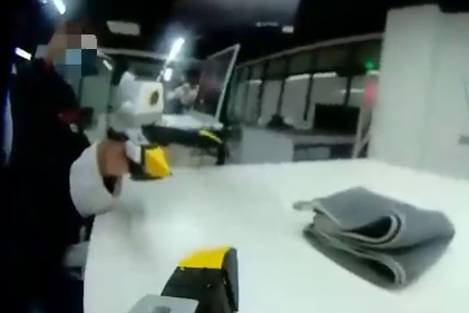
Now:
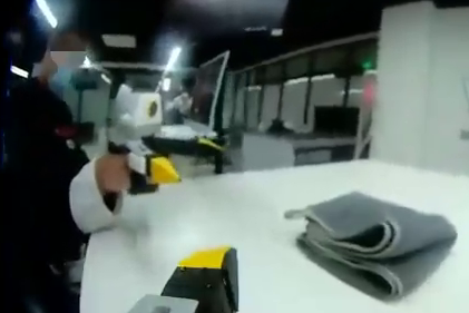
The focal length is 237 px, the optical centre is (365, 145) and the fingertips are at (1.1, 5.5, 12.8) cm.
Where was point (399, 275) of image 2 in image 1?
[403, 265]
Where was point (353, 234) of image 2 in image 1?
[361, 225]
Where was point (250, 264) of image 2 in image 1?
[257, 253]
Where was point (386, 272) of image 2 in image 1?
[390, 261]
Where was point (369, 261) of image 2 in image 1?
[375, 250]
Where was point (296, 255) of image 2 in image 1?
[303, 245]
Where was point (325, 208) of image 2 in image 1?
[332, 201]
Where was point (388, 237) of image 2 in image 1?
[394, 229]
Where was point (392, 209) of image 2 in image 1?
[396, 205]
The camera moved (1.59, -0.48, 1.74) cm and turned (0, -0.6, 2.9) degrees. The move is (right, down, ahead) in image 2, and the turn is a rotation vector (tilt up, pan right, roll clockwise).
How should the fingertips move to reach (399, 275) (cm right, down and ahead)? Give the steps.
Same point in image 1: (403, 265)
Lens distortion: significant, but it mostly cancels in the depth
With the camera's turn undone = (403, 265) rotated by (0, 0.6, -2.9) degrees = (412, 263)
Parallax in x = 412 - 399 = 13 px
Pixels from centre = 412 - 365 = 47 px
Depth = (focal length * move right - pixels from centre * move ahead) / parallax = (237 * 1.59 - 47 * 1.74) / 13 = (376.83 - 81.78) / 13 = 295.05 / 13 = 22.7 cm
Right of the camera: about 3.7 cm
Down from the camera: about 13.9 cm
From the fingertips = (right, down, depth) - fingertips = (3.7, 13.9, 22.7) - (1.1, 5.5, 12.8) = (2.6, 8.4, 9.9) cm
Is that point where the fingertips would close? no
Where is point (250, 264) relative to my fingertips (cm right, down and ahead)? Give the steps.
Same point in image 1: (257, 253)
Lens distortion: too large to triangulate
Estimated depth: about 25.3 cm
Right of the camera: about -14.9 cm
Down from the camera: about 15.4 cm
From the fingertips = (right, down, depth) - fingertips = (-14.9, 15.4, 25.3) - (1.1, 5.5, 12.8) = (-16.0, 9.9, 12.5) cm
Is that point where the fingertips would close? no
